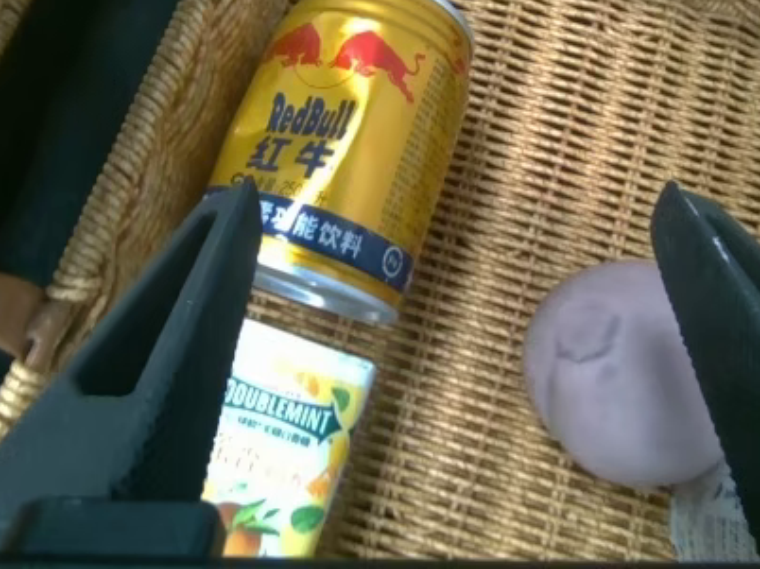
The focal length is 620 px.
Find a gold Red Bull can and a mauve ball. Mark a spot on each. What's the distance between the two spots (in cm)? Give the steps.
Gold Red Bull can: at (345, 131), depth ≈ 16.1 cm
Mauve ball: at (613, 388), depth ≈ 16.8 cm
Difference in the image plane ≈ 10.1 cm
Depth difference = 16.8 - 16.1 = 0.7 cm
Distance = sqrt(difference in the image plane^2 + depth difference^2) = sqrt(10.1^2 + 0.7^2) = 10.1 cm
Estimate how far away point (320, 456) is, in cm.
16.1
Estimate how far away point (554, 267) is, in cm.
22.4
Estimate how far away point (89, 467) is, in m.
0.072
